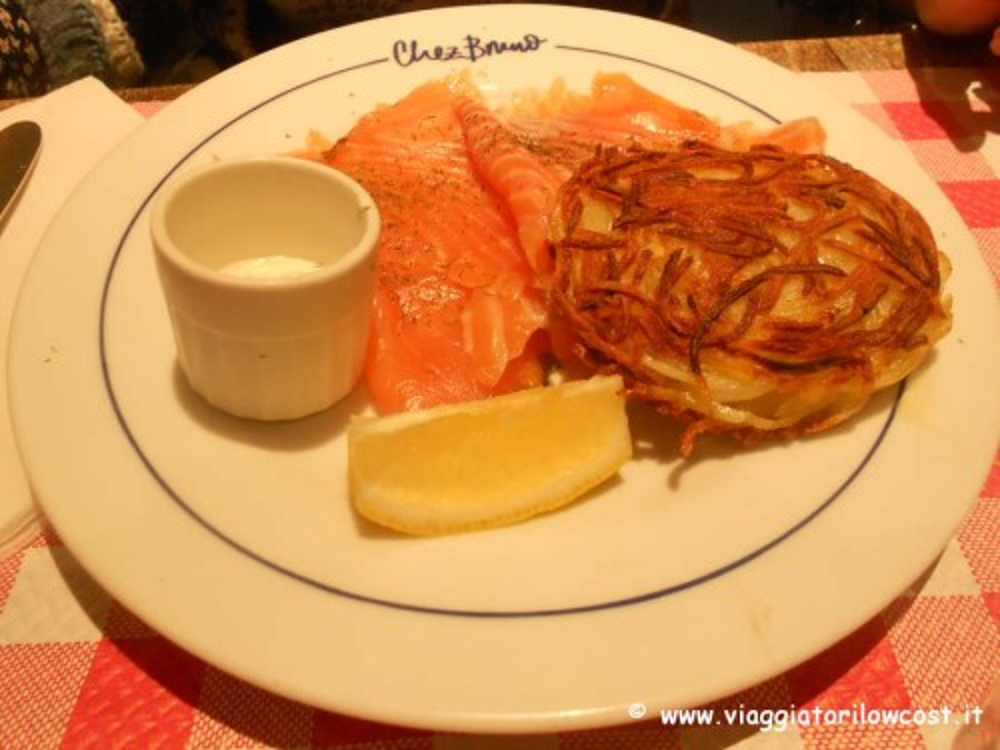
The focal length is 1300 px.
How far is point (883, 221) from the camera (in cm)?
37.0
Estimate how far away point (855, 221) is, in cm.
36.5
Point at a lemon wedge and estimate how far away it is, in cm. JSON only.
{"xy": [489, 457], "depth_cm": 33.1}
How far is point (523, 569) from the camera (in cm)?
32.3
